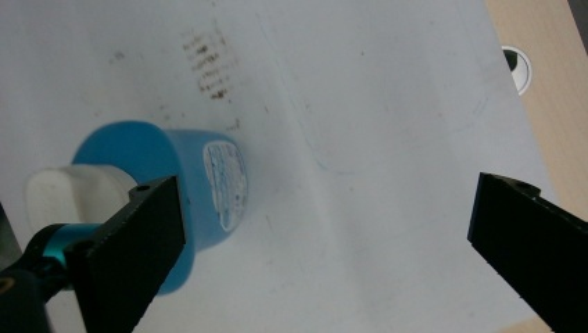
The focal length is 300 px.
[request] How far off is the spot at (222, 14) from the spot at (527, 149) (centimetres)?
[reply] Best guess: 31.6 centimetres.
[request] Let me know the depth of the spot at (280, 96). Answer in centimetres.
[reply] 28.7 centimetres, roughly.
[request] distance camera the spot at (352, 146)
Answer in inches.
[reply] 11.3 inches, roughly.
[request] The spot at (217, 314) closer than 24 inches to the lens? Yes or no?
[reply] yes
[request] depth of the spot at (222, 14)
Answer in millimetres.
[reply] It's 285 millimetres away.
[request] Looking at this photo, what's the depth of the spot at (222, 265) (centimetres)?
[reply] It's 29.2 centimetres away.
